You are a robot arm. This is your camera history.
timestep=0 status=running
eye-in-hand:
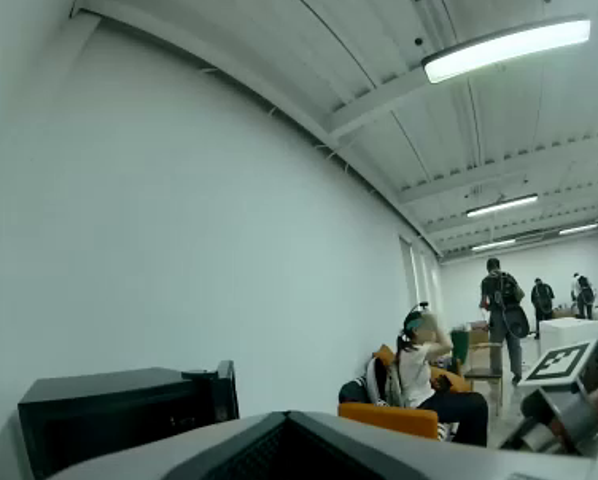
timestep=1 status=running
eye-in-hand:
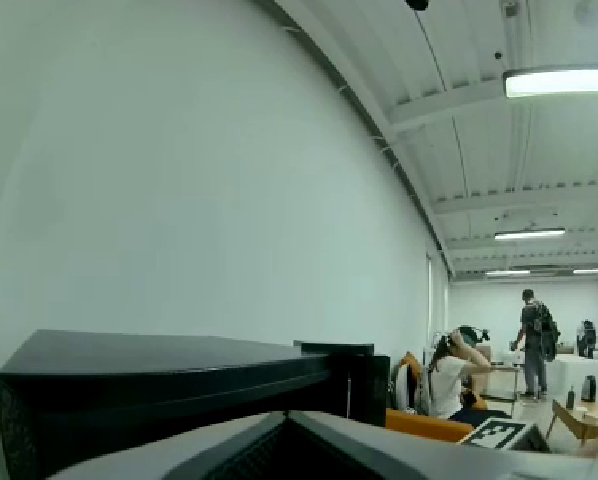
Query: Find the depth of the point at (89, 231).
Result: roughly 0.41 m
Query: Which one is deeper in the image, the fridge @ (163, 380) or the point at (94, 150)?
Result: the point at (94, 150)
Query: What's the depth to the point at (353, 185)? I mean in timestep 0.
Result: roughly 2.76 m
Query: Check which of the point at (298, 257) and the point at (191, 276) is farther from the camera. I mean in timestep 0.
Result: the point at (298, 257)
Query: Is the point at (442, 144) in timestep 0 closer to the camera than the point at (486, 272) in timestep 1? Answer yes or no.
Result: yes
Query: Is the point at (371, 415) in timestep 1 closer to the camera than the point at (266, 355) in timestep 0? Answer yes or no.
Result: yes
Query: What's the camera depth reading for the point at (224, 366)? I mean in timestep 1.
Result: roughly 0.16 m
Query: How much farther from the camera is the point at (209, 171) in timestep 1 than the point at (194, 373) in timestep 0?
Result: 0.29 m
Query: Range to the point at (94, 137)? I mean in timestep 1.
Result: roughly 0.45 m
